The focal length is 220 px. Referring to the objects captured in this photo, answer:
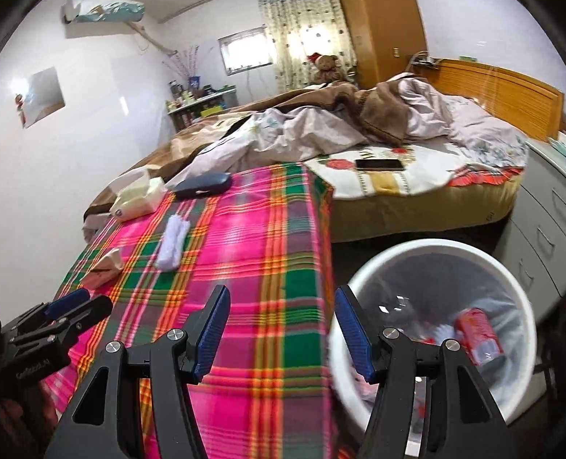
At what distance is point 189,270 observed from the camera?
0.29 m

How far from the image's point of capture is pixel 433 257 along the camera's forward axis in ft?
0.76

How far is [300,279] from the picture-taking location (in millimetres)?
243

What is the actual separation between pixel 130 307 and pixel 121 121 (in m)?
1.95

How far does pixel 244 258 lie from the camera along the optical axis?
0.937 feet

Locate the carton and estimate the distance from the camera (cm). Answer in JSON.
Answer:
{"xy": [103, 270], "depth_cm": 28.5}

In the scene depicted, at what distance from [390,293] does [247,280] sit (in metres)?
0.18

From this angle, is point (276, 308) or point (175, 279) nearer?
point (276, 308)

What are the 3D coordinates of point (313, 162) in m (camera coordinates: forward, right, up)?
(0.726, 0.103, 0.225)

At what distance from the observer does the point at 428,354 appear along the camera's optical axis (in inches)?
2.41

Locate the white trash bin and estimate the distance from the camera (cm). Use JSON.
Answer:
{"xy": [400, 253], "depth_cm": 23.1}

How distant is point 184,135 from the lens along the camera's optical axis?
3.828 ft

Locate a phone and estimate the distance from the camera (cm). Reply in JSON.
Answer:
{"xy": [381, 164], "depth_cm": 64.1}

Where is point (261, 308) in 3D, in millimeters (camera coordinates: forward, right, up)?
(223, -22, -82)

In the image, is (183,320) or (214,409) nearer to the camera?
(214,409)

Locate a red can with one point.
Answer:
(479, 339)

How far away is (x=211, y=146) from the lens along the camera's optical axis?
672mm

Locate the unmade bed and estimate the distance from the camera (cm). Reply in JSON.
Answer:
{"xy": [357, 133], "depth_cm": 74.9}

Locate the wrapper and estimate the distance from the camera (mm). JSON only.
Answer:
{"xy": [171, 243], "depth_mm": 306}

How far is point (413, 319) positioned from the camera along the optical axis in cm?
20.0

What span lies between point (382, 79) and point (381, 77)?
0.02 meters

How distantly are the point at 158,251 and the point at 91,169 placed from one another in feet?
4.95

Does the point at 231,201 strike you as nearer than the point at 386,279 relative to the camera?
No
